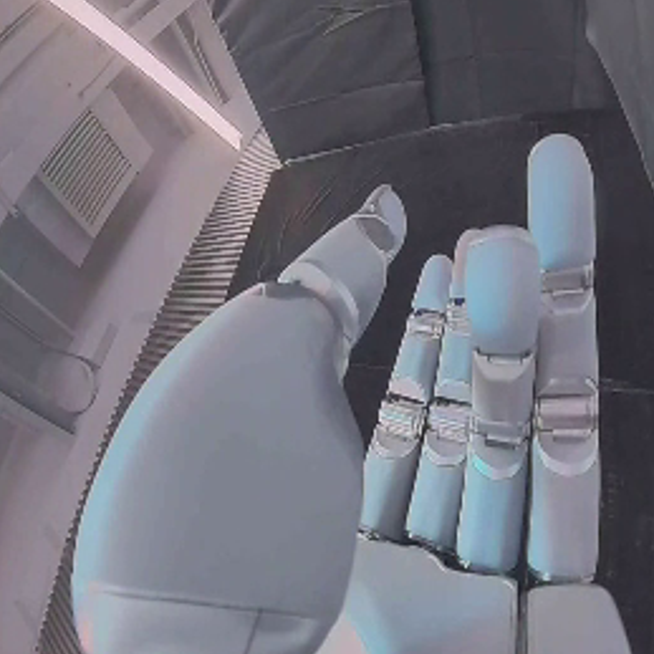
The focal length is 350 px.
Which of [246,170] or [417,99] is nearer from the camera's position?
[417,99]

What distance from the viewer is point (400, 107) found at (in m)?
1.229

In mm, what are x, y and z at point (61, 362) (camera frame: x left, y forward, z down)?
(1238, 1334, 122)

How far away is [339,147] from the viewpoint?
4.654 feet

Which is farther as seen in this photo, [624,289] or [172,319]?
[172,319]

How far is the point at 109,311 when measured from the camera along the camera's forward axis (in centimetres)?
151.6

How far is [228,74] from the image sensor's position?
2.114 metres

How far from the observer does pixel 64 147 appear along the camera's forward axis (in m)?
1.273

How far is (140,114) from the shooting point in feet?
5.451

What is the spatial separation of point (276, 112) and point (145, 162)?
838mm

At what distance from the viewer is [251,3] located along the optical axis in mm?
1073

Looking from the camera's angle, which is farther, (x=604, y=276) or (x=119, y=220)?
(x=119, y=220)

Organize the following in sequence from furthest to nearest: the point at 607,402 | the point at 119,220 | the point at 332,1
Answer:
the point at 119,220 → the point at 332,1 → the point at 607,402

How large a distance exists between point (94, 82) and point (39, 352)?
108.0 cm

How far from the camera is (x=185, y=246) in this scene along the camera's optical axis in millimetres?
1822

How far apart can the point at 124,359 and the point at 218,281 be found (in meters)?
0.631

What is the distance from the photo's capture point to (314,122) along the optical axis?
4.468ft

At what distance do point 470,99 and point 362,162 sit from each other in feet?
1.548

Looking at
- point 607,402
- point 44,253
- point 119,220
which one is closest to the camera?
point 607,402

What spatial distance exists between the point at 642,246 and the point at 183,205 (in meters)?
2.106

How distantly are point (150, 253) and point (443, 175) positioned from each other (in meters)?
1.468

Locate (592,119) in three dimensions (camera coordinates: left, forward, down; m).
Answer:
(-0.993, 0.985, -0.638)

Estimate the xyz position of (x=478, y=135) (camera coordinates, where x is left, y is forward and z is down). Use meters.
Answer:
(-0.557, 1.134, -0.575)
